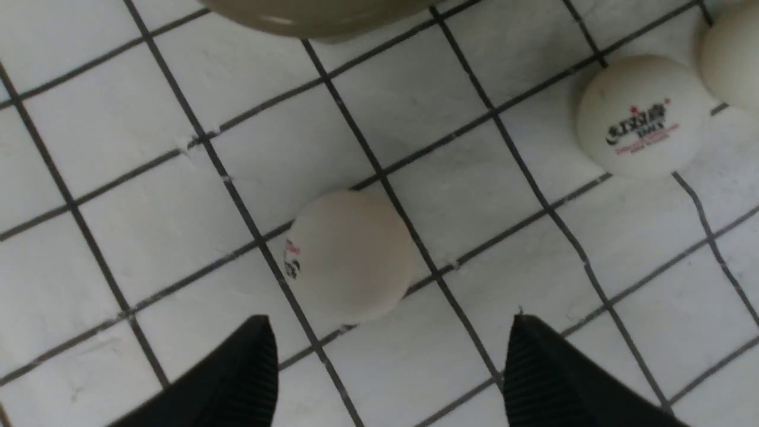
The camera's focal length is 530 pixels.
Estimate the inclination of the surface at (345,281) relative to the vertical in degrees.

56

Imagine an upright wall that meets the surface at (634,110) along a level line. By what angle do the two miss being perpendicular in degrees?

39

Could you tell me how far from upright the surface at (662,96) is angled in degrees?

75

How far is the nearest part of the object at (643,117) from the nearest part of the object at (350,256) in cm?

6.9

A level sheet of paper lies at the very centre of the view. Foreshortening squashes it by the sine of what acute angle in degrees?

80

